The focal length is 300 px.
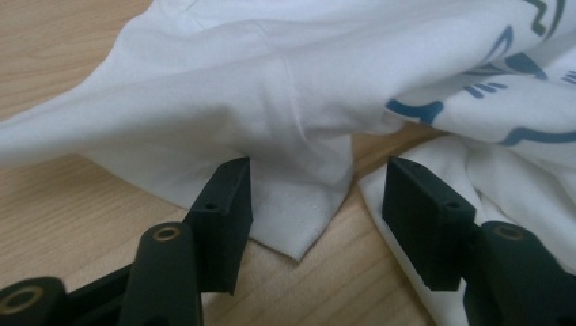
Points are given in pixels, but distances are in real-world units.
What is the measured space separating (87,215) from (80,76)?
6.6 centimetres

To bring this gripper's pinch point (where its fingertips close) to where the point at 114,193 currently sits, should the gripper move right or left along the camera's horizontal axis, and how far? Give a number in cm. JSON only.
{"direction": "left", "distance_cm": 7.5}

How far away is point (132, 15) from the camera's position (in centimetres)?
14.8

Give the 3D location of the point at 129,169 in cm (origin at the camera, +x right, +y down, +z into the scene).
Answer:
(-5.3, 0.2, 9.8)

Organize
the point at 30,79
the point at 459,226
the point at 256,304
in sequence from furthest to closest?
the point at 30,79 → the point at 256,304 → the point at 459,226

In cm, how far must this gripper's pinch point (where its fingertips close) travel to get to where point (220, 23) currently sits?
8.6

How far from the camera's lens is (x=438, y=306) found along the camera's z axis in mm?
83

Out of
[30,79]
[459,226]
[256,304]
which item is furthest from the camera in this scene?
[30,79]

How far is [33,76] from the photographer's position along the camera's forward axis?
129mm

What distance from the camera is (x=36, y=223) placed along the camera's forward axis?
10.4 cm

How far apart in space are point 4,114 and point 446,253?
0.552 ft

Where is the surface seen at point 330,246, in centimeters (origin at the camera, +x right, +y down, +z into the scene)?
(1.5, 3.1, 10.8)

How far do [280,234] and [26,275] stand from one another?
85 millimetres

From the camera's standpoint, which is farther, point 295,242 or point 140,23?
point 140,23

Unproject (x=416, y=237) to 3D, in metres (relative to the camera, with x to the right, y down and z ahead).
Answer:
(0.034, 0.020, 0.078)

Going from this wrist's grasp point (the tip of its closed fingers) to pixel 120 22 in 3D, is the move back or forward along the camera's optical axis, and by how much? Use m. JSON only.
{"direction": "forward", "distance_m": 0.032}

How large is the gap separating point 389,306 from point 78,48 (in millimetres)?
173

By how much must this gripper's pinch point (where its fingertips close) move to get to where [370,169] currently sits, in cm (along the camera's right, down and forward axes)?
(2.3, -0.5, 0.3)

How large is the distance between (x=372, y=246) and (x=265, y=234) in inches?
1.59

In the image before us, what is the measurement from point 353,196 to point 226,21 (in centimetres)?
10.1

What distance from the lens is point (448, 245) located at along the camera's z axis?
0.229 feet

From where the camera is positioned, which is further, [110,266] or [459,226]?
[110,266]

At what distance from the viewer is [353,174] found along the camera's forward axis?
0.338ft

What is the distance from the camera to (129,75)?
0.112 m

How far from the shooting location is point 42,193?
4.28 inches

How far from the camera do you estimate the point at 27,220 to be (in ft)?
0.343

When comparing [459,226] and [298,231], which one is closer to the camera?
[459,226]
